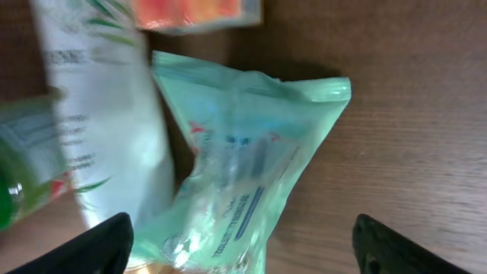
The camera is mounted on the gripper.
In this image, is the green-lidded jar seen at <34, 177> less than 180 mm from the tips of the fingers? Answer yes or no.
yes
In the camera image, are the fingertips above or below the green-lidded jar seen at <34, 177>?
below
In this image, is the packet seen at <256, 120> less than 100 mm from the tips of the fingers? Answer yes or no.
yes
